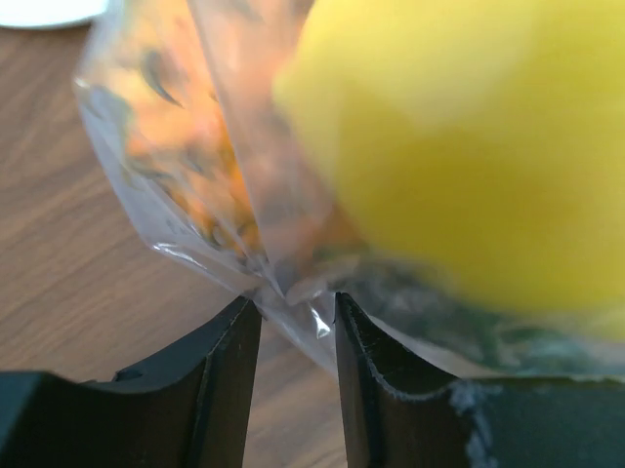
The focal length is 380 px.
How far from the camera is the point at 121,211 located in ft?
0.61

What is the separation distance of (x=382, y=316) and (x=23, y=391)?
149 millimetres

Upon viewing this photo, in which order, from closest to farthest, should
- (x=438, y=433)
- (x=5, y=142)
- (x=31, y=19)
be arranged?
(x=438, y=433), (x=31, y=19), (x=5, y=142)

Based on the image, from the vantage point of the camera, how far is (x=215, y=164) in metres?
0.17

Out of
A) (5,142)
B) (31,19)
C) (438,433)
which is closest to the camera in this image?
(438,433)

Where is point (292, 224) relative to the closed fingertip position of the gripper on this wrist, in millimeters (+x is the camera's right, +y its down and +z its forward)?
(-3, -30, 19)

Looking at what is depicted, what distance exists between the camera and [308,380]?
0.627 feet

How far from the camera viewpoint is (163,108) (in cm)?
16.8

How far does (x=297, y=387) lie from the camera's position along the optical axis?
0.629ft

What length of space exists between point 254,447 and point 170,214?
12.7cm

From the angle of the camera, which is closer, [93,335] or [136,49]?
[136,49]

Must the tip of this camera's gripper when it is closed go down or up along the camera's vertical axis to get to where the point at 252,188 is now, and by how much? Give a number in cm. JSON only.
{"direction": "up", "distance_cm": 4.6}

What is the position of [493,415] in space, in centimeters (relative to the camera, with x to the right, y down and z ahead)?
(1.5, 1.5, 3.1)

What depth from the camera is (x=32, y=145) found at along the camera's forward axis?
0.603 feet

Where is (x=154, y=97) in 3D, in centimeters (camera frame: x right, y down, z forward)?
(-7.4, -6.2, 16.9)

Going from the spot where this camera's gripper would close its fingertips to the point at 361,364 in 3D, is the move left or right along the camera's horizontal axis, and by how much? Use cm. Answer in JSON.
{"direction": "right", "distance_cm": 1.7}

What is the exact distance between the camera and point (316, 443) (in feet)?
0.64

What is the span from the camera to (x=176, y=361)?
0.266 ft

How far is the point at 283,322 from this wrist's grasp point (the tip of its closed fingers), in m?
0.04

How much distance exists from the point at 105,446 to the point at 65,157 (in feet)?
0.59

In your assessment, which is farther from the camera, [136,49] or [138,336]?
[138,336]

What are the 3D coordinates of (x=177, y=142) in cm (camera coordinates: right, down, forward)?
(-6.4, -4.2, 17.0)

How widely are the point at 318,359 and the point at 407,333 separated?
0.05 m

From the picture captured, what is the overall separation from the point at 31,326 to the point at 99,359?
3.9 centimetres

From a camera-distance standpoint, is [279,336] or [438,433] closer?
[438,433]

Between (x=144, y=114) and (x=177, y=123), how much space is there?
1.7 centimetres

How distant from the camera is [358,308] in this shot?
12.3 cm
